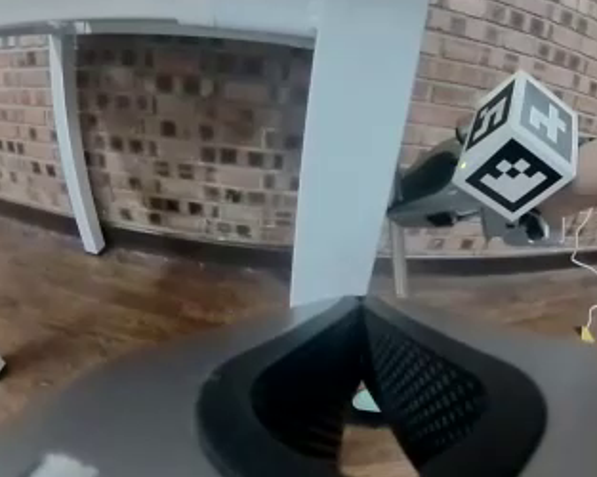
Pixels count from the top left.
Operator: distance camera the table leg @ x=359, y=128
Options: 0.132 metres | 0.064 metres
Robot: 0.132 metres
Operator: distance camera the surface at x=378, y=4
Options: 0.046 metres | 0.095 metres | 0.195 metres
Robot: 0.095 metres
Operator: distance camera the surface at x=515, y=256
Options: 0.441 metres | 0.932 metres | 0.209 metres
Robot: 0.932 metres
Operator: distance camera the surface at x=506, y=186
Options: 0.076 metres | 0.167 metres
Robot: 0.167 metres
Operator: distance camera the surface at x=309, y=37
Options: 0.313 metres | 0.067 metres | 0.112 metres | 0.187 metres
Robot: 0.112 metres
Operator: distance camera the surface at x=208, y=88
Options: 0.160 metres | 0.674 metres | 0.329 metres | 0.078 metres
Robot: 0.674 metres
